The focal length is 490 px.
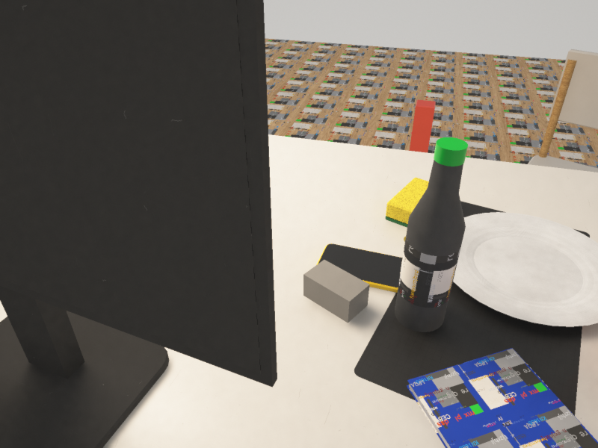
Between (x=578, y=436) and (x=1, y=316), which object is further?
(x=1, y=316)

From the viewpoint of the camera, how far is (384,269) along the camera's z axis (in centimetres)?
67.0

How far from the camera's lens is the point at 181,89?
0.820 ft

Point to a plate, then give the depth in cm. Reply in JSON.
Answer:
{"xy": [530, 269], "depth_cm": 67.8}

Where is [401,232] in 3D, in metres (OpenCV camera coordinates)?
(0.157, 0.013, 0.756)

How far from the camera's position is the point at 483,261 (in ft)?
2.268

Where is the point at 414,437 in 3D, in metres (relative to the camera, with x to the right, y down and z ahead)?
(0.111, 0.206, 0.476)

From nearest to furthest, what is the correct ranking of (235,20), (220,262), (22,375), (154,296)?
(235,20), (220,262), (154,296), (22,375)

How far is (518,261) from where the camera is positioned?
691mm

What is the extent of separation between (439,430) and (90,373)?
14.25 inches

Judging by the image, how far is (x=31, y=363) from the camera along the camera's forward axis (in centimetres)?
53.5

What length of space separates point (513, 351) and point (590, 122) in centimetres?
149.0

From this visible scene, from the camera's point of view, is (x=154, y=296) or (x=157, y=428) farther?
(x=157, y=428)

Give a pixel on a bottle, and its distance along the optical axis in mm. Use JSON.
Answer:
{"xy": [433, 243], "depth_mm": 514}

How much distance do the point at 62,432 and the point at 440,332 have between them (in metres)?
0.416

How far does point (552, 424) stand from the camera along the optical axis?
0.476 m

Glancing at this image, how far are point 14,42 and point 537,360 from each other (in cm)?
56.9

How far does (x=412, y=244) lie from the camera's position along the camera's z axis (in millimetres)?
533

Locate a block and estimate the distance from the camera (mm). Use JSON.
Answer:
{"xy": [336, 290], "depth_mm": 595}

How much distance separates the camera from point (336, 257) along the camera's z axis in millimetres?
691
